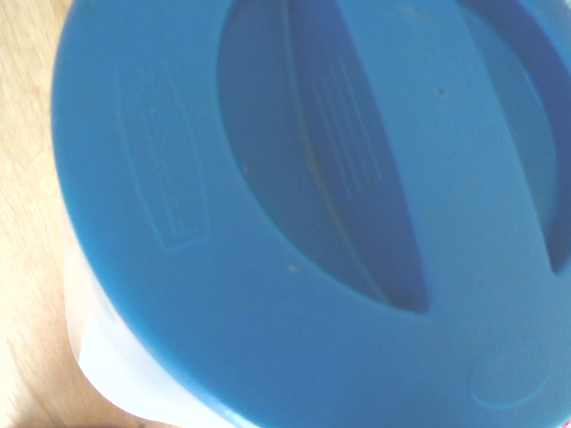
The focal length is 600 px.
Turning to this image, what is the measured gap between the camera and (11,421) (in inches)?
18.41

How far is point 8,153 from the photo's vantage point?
0.350 m

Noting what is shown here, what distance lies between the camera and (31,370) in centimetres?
44.6

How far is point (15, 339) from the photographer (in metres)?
0.425

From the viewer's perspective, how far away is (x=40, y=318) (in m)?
0.422

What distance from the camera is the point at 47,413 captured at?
1.559 ft

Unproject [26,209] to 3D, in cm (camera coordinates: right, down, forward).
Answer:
(-16.2, -0.3, 37.4)

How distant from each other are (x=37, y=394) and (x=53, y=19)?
0.944 ft

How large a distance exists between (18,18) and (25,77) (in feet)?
0.107

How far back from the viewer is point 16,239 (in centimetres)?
38.4

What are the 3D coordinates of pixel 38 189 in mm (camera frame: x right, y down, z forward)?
(-152, -15, 370)

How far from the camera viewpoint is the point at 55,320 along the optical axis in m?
0.429

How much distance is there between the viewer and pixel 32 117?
13.45 inches

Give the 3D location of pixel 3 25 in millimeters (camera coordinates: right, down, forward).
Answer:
(-145, -97, 307)
